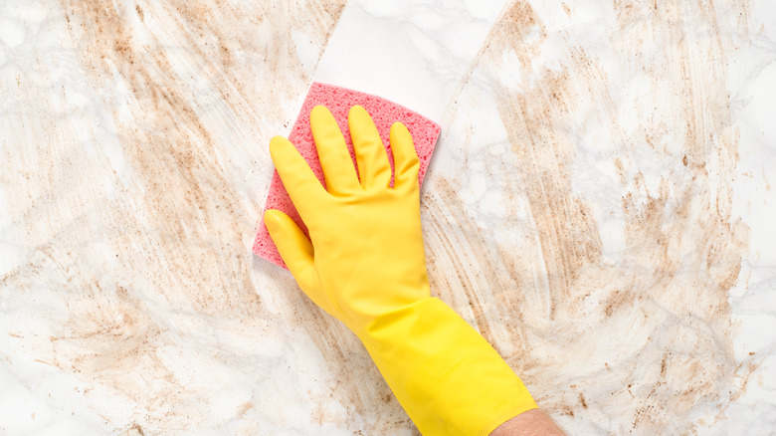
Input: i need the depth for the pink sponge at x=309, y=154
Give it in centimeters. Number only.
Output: 57.6
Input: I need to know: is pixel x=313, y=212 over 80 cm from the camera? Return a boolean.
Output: False
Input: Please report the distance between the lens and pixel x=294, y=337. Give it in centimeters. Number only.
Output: 59.2
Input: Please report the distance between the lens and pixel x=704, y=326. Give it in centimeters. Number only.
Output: 59.3
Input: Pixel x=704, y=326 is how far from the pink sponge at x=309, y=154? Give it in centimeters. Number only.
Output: 39.4
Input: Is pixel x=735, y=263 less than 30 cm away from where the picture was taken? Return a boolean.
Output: False
